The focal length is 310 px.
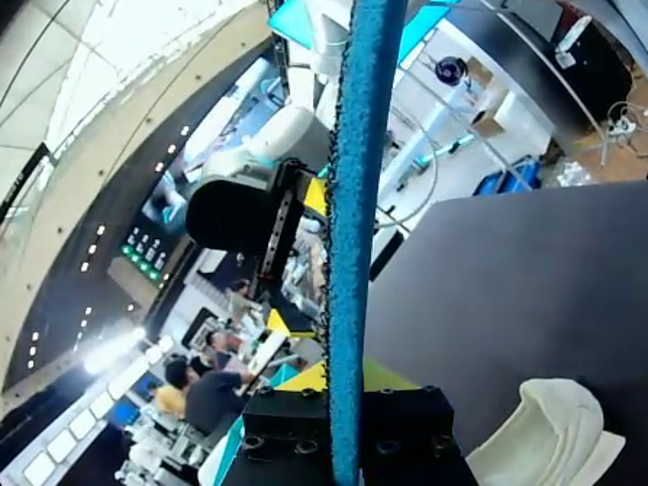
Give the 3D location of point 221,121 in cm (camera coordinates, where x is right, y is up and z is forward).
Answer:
(-221.1, 254.9, 587.4)

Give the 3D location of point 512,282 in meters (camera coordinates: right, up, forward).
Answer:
(0.293, -0.062, 0.412)

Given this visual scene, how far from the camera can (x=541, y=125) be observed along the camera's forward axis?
1.519m

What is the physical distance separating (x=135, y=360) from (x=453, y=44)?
7.868 m

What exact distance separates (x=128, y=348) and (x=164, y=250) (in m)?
2.517

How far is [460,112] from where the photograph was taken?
2384mm

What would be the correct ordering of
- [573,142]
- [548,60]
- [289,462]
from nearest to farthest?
[289,462]
[548,60]
[573,142]

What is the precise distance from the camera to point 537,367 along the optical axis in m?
0.273

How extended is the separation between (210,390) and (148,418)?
162.70 inches

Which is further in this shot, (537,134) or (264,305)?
(537,134)

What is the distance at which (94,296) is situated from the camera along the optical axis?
5.629m

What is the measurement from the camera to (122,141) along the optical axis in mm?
4658

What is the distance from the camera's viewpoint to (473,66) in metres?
2.313

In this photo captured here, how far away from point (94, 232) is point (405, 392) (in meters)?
7.036

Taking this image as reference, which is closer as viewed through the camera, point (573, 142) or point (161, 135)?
point (573, 142)

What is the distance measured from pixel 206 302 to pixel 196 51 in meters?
5.049

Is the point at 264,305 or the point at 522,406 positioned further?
the point at 264,305

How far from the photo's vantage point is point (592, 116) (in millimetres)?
1166

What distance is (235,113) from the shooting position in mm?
5895

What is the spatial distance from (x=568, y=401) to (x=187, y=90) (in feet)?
20.869

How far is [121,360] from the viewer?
558.7cm

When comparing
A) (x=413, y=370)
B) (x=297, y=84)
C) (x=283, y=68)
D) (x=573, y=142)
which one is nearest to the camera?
(x=413, y=370)

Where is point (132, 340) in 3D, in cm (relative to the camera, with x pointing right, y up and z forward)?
(-442.0, -219.8, 578.5)
